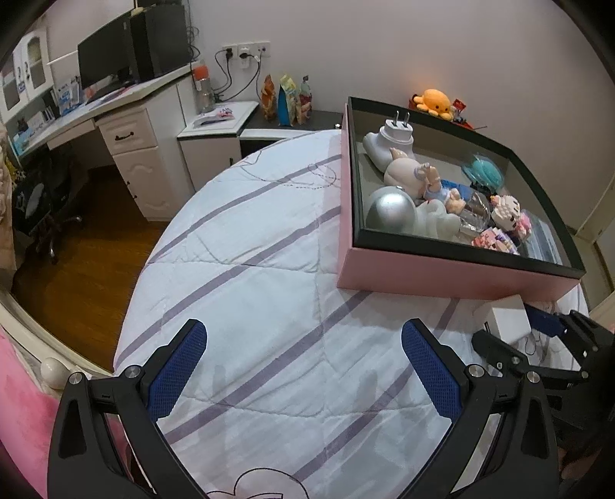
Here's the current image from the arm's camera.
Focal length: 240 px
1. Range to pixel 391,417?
roughly 107 mm
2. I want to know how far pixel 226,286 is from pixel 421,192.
roughly 168 mm
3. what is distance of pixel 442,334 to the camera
roughly 139 mm
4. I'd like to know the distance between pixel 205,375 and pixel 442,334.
roughly 159 mm
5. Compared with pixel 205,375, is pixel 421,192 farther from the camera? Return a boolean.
true
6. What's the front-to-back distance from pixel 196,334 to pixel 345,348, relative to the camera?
roughly 36 mm
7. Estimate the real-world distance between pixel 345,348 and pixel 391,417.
roughly 54 mm
